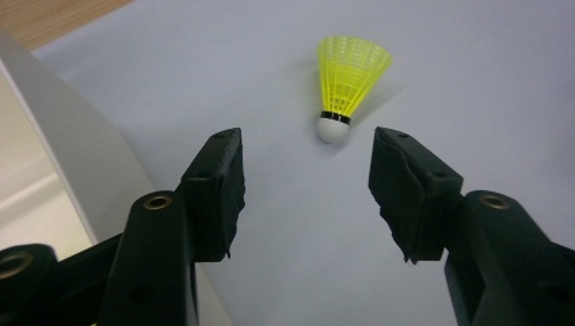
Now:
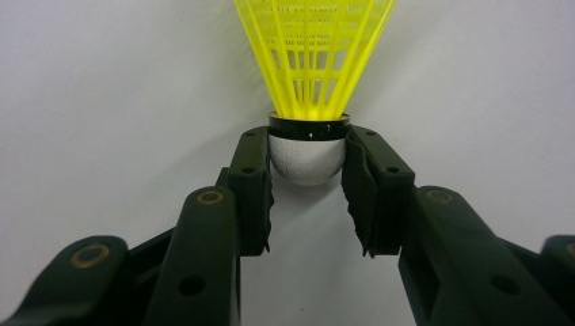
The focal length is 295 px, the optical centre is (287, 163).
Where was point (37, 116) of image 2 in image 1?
[223, 109]
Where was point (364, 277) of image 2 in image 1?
[359, 191]
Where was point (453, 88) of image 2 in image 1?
[400, 114]
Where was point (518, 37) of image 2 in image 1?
[429, 96]
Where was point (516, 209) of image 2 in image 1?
hidden
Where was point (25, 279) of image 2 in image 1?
hidden
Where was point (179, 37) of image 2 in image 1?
[284, 84]
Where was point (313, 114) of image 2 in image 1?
[339, 112]
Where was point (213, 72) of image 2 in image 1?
[297, 99]
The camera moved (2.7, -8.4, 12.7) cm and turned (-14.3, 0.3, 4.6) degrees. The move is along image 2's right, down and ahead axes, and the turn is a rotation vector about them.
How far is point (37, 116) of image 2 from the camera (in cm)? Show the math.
Match in image 1: (223, 109)
Lens distortion: small
Corrected for the turn = (223, 109) rotated by (14.3, -0.3, -4.6) degrees = (209, 34)
Parallax in x = 209 − 37 = 172 px
Pixels from centre = 209 − 287 = -78 px
Depth = (focal length × move right − pixels from centre × move ahead) / parallax = (295 × 2.7 − (-78) × 12.7) / 172 = (796.5 − (-990.6)) / 172 = 1787.1 / 172 = 10.4 cm
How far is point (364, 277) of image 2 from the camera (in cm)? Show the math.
Match in image 1: (359, 191)
Lens distortion: small
Corrected for the turn = (359, 191) rotated by (14.3, -0.3, -4.6) degrees = (357, 111)
Parallax in y = 111 − 277 = -166 px
Pixels from centre = 111 − 163 = -52 px
Depth = (focal length × move down − pixels from centre × move ahead) / parallax = (295 × (-8.4) − (-52) × 12.7) / (-166) = (-2478 − (-660.4)) / (-166) = -1817.6 / (-166) = 10.9 cm
